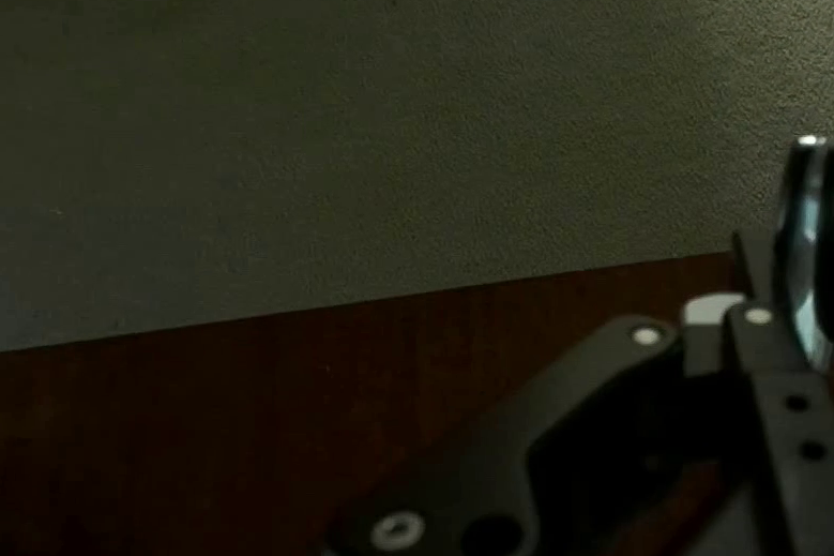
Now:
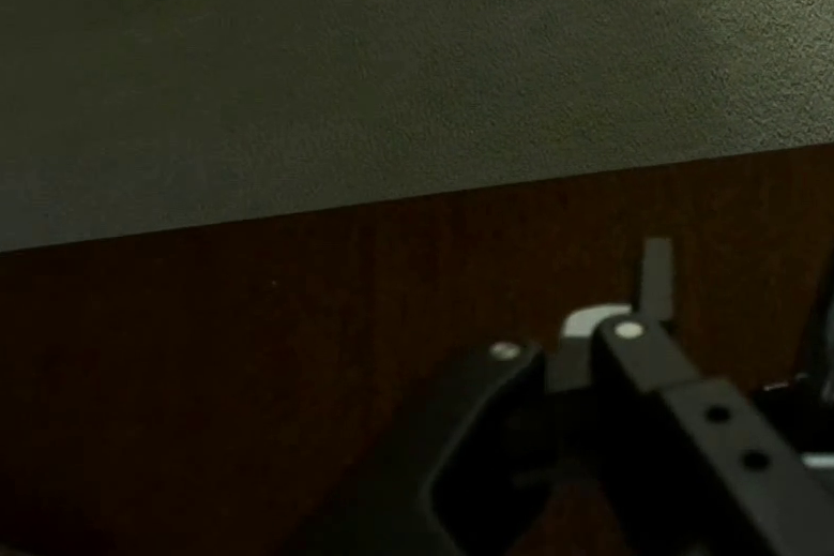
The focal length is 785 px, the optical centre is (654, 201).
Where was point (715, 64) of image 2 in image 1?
[714, 77]
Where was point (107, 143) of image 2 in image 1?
[124, 157]
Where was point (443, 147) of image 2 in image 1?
[450, 160]
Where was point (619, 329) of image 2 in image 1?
on the gripper
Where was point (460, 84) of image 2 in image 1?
[466, 97]
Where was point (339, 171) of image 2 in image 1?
[350, 184]
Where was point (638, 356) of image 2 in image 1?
on the gripper
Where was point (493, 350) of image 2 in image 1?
on the gripper
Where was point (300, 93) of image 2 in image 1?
[310, 108]
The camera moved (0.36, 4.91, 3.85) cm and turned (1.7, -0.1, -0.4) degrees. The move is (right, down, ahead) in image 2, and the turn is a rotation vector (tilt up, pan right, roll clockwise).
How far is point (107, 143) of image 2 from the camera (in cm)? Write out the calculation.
Same point in image 1: (124, 157)
Lens distortion: small
Without the rotation = (124, 157) rotated by (-1.7, 0.1, 0.4) degrees = (127, 177)
Parallax in y = 177 − 143 = 34 px
Pixels from centre = 177 − 201 = -24 px
Depth = (focal length × move down − pixels from centre × move ahead) ÷ parallax = (785 × 4.91 − (-24) × 3.85) ÷ 34 = (3854.35 − (-92.4)) ÷ 34 = 3946.75 ÷ 34 = 116.1 cm
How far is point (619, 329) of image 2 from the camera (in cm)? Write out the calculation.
Same point in image 1: it moves with the camera, so can't triangulate
Depth by eye ≈ 12.2 cm
